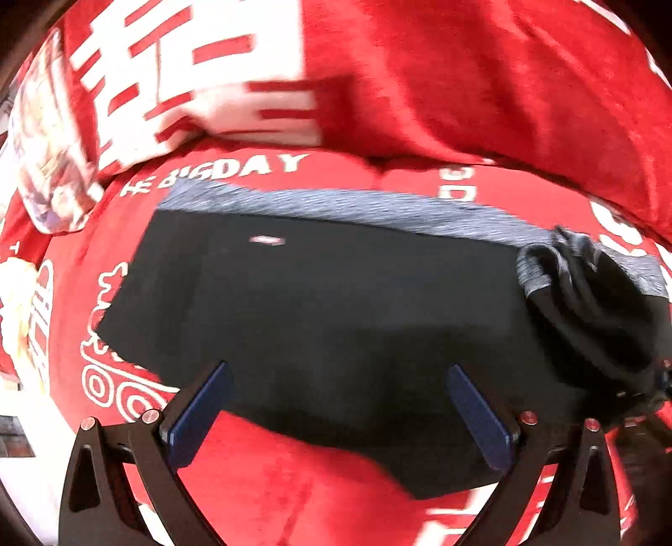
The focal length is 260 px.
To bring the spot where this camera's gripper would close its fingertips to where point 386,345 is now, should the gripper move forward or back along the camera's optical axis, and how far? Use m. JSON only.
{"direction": "forward", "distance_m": 0.036}

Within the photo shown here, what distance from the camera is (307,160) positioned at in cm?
25.6

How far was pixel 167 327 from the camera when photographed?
0.179 m

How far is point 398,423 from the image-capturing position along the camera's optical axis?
14.7cm

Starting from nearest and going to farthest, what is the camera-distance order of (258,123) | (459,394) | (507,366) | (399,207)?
(459,394), (507,366), (399,207), (258,123)

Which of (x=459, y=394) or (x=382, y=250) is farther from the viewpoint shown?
(x=382, y=250)

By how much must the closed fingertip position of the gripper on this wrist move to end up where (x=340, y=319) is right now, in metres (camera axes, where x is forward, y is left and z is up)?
(0.047, -0.003, 0.008)

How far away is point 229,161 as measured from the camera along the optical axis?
0.860 ft

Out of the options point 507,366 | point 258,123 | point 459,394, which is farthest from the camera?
point 258,123

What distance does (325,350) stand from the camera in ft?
0.561

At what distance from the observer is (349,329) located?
0.175m

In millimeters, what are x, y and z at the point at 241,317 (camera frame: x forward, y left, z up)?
(184, 72, -27)

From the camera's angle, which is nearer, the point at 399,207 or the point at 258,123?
the point at 399,207

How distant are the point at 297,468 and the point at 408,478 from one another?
0.087 metres

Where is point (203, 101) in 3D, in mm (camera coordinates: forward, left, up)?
(186, 135, 181)

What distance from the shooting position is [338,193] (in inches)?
7.67

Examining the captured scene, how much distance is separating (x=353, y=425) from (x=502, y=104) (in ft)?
0.941

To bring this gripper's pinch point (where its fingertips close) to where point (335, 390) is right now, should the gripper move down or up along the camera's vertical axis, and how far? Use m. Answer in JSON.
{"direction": "down", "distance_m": 0.038}

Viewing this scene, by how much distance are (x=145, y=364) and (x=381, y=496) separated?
0.221 meters

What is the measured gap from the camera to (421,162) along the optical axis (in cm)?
25.0

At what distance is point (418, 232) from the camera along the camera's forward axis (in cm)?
18.9

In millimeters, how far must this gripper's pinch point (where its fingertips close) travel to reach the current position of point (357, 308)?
53

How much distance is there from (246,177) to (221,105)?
0.284 ft

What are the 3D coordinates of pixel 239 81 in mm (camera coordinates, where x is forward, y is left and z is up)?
(167, 88, 179)

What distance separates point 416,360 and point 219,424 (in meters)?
0.167

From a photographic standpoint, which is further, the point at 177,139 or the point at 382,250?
the point at 177,139

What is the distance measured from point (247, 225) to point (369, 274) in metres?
0.108
